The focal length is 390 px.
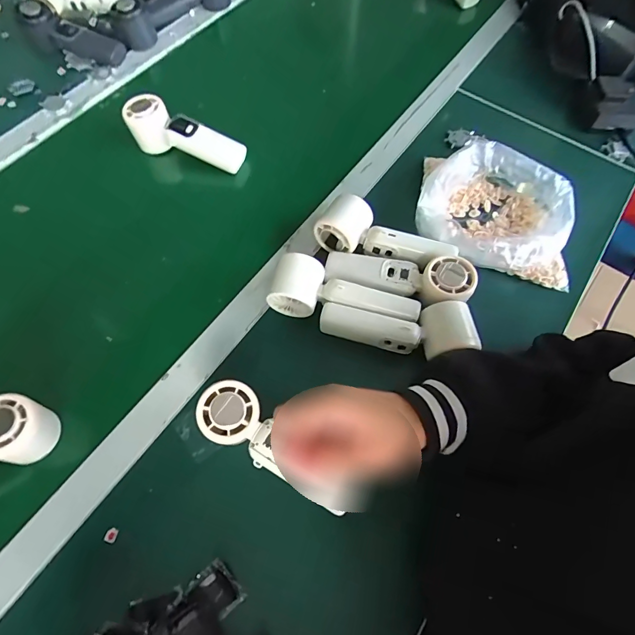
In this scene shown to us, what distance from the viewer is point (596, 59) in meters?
0.630

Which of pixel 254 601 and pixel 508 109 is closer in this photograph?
pixel 254 601

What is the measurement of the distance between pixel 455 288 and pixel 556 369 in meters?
0.123

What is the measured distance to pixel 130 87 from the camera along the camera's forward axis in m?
0.621

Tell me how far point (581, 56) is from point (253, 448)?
2.510 ft

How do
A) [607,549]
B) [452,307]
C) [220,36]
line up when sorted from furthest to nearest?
1. [220,36]
2. [452,307]
3. [607,549]

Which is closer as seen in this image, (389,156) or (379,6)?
(389,156)

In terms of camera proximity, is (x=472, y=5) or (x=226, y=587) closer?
(x=226, y=587)

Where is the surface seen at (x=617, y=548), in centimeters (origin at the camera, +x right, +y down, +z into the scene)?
(23.2, 17.9, 29.8)

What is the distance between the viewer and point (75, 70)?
0.623m

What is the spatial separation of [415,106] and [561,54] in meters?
0.255

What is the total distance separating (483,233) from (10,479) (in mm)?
600

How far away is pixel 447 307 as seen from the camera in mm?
410

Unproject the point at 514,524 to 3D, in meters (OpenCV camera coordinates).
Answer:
(0.169, 0.177, 0.330)

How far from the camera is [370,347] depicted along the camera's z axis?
1.416 feet

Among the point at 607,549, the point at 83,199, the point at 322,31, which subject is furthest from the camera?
the point at 322,31

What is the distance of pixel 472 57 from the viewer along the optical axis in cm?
69.0

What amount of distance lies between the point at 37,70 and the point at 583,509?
906 millimetres

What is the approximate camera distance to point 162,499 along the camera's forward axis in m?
0.369

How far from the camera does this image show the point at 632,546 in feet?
0.963

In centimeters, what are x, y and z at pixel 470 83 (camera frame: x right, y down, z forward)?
(24.7, -37.8, 63.1)

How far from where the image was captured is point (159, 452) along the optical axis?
38.5 cm

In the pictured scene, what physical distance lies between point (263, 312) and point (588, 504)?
13.80 inches
